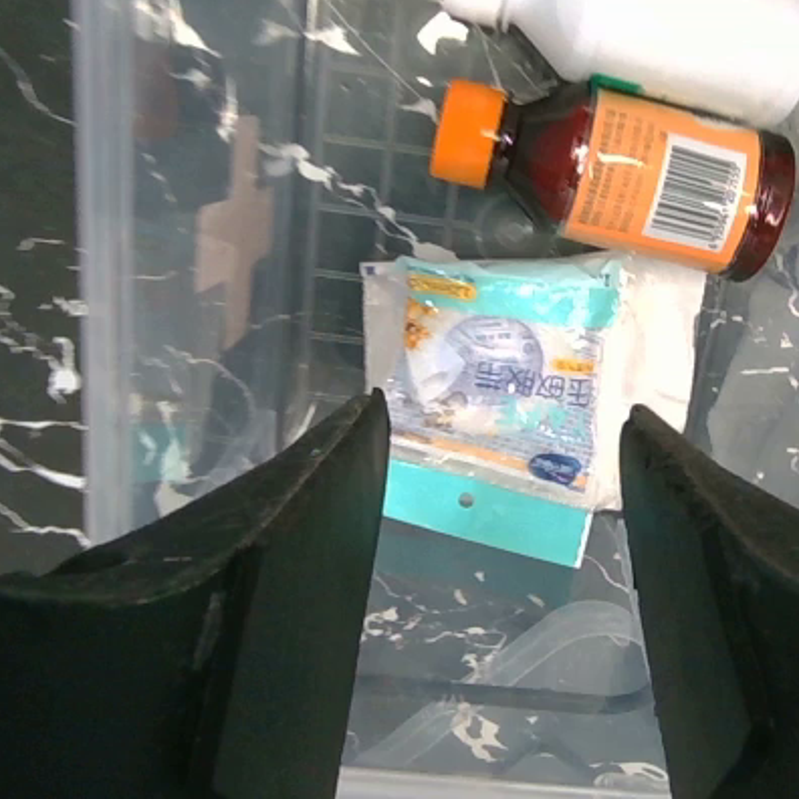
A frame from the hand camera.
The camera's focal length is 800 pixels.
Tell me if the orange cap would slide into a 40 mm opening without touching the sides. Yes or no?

yes

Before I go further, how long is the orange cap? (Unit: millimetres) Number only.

28

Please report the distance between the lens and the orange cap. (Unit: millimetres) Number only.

216

